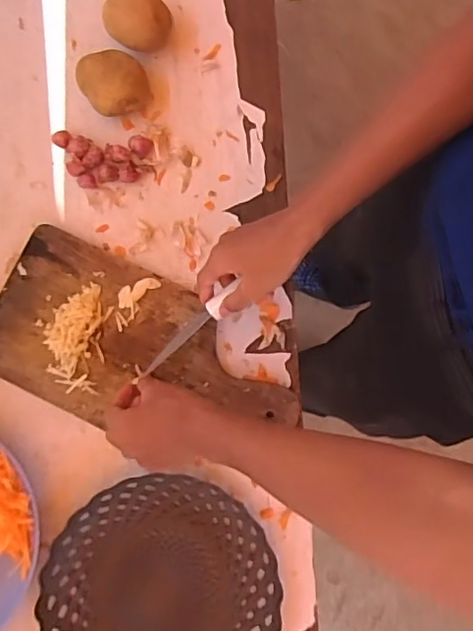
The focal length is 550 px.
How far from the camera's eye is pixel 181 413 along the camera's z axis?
1.636ft

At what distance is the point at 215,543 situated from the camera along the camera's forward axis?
2.091ft

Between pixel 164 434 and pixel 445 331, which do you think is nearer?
pixel 445 331

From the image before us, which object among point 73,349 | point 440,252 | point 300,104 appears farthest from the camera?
point 300,104

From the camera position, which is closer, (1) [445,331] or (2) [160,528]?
(1) [445,331]

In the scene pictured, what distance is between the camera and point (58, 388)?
618 millimetres

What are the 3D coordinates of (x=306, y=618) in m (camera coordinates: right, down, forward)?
(0.073, 0.297, 0.632)

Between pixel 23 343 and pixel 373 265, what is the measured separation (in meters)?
0.385

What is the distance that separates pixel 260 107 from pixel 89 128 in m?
0.203

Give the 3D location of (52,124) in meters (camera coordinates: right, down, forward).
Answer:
(-0.215, -0.225, 0.621)

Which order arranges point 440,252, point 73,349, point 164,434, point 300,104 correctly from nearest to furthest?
point 440,252, point 164,434, point 73,349, point 300,104

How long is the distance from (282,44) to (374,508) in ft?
4.215

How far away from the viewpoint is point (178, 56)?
62.2cm

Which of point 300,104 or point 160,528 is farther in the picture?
point 300,104

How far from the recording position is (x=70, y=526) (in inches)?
24.58

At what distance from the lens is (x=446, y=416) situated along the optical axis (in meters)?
0.509

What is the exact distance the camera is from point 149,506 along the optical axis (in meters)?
0.634

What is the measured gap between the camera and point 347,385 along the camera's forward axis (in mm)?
658

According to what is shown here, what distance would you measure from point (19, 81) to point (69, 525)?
0.491m

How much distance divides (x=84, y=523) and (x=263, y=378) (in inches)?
9.18

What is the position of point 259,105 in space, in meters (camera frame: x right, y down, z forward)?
(0.027, -0.252, 0.624)

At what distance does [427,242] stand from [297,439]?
7.28 inches

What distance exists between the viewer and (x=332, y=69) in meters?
1.381
